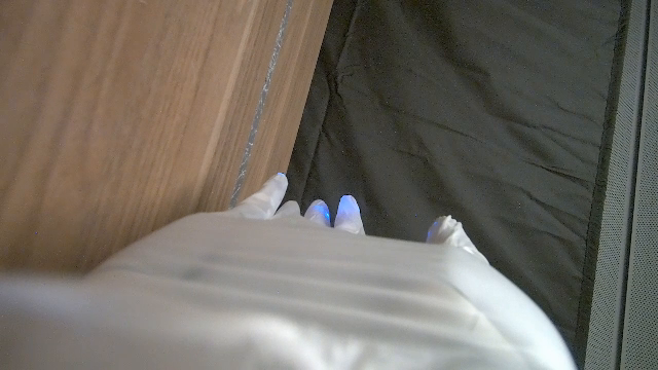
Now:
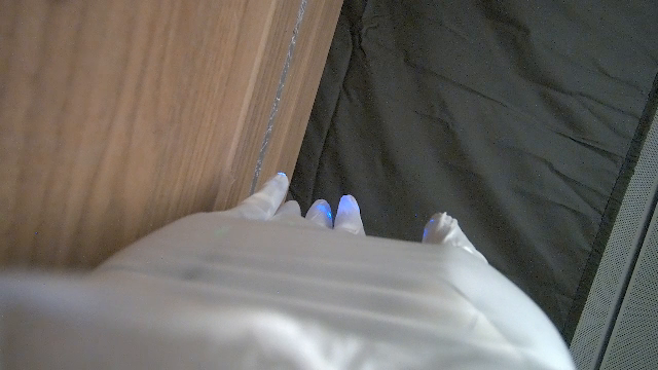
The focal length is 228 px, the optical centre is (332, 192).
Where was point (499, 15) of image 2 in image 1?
[461, 62]
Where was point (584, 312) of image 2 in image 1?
[588, 345]
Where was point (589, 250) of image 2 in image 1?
[580, 276]
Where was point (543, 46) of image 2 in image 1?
[503, 87]
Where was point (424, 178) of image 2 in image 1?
[408, 212]
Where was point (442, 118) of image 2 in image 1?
[420, 154]
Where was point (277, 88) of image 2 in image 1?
[250, 132]
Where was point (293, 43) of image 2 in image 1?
[267, 90]
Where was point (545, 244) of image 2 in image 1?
[536, 273]
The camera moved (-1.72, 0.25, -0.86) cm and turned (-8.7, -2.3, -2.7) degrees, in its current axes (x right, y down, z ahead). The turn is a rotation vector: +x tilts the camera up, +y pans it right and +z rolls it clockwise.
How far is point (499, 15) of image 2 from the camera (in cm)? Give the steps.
In image 1: (461, 62)
Lens distortion: small, but non-square pixels can throw off triangulation
Estimated depth: about 55.3 cm
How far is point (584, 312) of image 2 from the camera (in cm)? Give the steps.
In image 1: (588, 345)
Lens distortion: small, but non-square pixels can throw off triangulation
Estimated depth: about 59.5 cm
